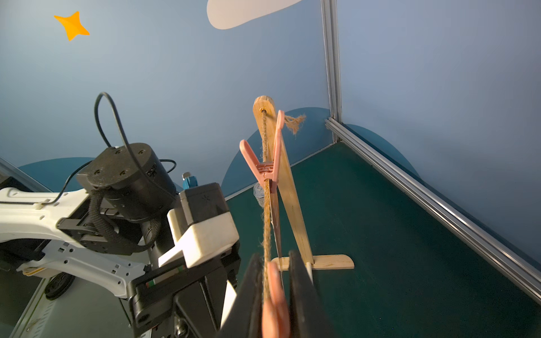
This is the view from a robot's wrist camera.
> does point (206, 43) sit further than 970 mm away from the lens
No.
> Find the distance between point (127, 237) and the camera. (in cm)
About 21.6 cm.
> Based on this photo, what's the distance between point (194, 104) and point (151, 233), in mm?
About 462 mm.
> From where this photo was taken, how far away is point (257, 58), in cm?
About 58.1 cm.
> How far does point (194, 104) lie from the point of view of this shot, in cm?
About 58.8 cm.
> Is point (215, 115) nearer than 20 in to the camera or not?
No.
